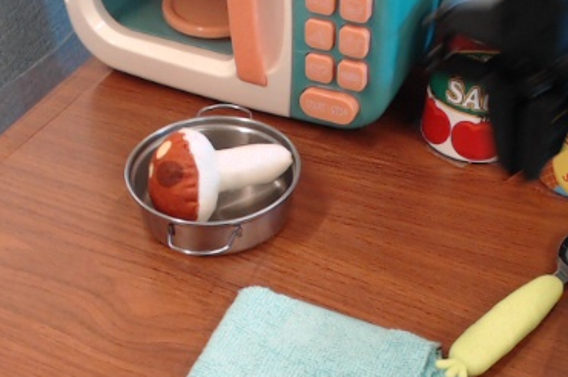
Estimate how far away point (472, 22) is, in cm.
40.4
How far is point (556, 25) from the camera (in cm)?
36.1
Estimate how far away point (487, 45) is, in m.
0.39
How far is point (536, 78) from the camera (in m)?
0.40
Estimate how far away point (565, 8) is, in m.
0.35
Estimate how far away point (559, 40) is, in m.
0.37
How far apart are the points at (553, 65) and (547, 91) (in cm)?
2.1
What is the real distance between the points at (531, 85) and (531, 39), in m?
0.03
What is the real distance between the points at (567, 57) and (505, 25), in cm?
2.8
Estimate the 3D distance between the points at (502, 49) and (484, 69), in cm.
2.5
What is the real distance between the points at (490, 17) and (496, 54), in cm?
2.3
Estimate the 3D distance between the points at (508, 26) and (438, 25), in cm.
4.1
